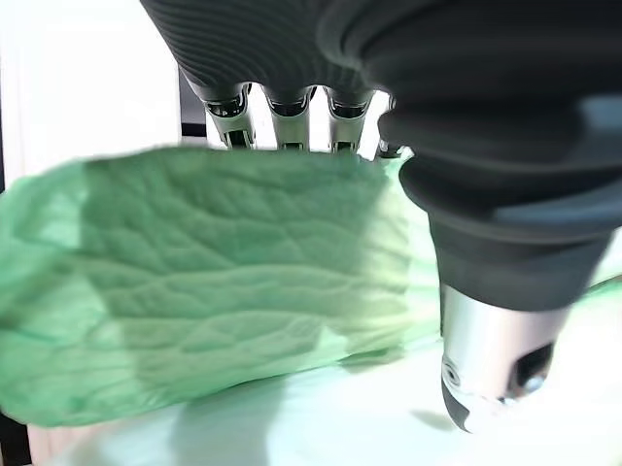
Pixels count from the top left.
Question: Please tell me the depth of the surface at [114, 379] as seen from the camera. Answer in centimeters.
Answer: 9

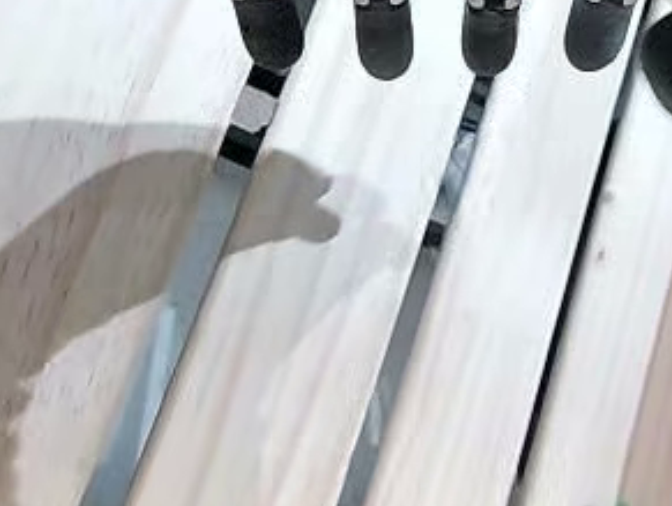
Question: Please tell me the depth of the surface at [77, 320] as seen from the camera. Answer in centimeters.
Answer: 18

